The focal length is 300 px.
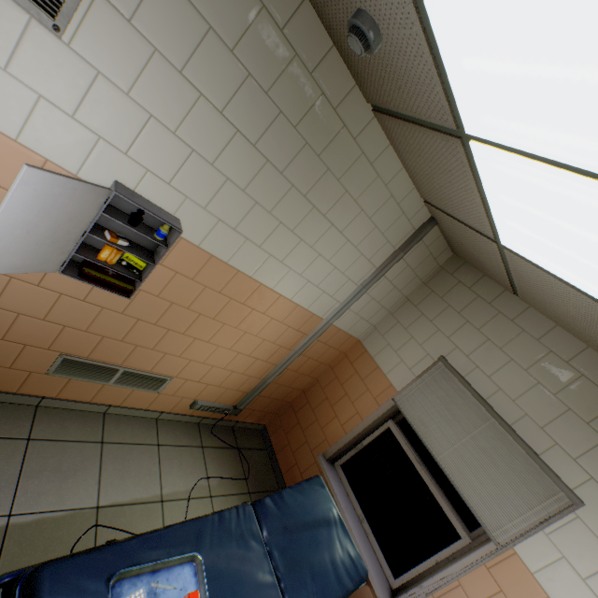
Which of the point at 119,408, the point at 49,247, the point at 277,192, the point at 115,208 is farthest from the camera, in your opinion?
the point at 119,408

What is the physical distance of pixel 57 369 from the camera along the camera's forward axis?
2254mm

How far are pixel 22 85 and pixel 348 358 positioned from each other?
340 centimetres

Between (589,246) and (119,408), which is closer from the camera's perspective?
(589,246)

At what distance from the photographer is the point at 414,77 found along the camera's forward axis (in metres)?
1.33

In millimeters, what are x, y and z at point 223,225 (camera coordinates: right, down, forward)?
(-520, -507, 2068)

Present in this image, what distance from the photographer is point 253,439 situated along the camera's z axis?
12.6ft

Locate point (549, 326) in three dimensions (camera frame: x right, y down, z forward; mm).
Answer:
(2129, 234, 2537)

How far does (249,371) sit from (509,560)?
256 cm

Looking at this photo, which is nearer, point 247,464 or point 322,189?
point 322,189

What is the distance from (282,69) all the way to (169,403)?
296 centimetres

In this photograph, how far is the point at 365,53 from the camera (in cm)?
134

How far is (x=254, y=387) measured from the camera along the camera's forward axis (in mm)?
3420

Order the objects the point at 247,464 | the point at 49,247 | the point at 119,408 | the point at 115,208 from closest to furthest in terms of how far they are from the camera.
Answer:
the point at 49,247
the point at 115,208
the point at 119,408
the point at 247,464

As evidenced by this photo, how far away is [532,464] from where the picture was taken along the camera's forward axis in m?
2.23

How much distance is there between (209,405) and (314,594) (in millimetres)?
1851

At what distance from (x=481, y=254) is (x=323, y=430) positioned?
2485 mm

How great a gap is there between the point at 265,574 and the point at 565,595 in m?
1.97

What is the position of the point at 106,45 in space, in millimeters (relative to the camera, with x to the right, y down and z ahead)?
(-857, -1127, 1328)

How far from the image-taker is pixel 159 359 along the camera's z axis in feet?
8.54

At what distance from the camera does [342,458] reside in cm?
334

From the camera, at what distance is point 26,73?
4.23ft
